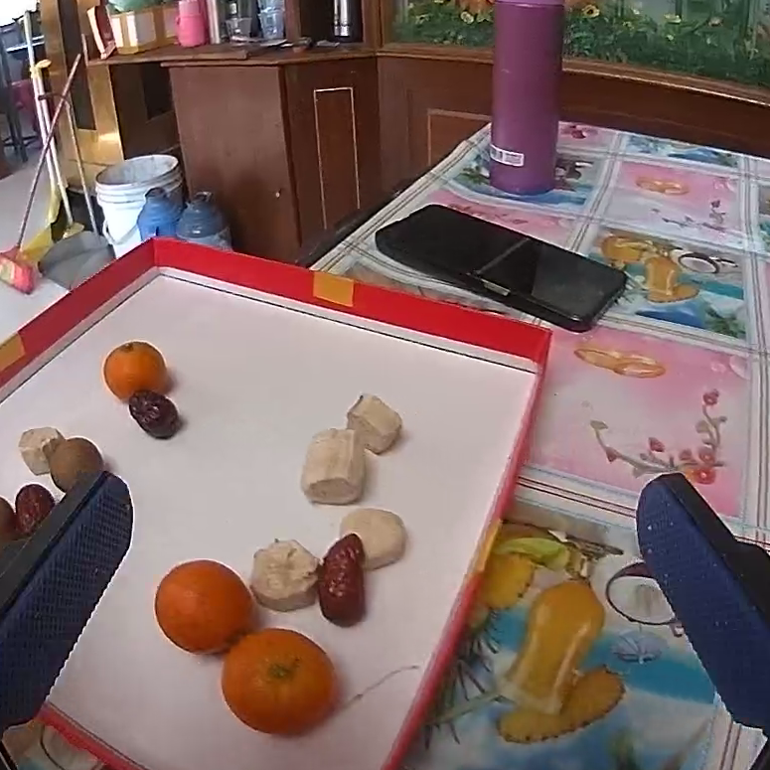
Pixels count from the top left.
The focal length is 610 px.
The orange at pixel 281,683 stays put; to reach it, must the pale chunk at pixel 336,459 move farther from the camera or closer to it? closer
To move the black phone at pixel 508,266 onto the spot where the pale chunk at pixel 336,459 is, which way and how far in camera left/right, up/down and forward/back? left by 4.0 inches / down by 3.3 inches / back by 6.4 inches
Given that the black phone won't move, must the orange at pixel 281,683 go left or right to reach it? right
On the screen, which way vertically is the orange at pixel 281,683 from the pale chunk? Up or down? down
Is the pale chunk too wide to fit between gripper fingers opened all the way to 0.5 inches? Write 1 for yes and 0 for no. 1
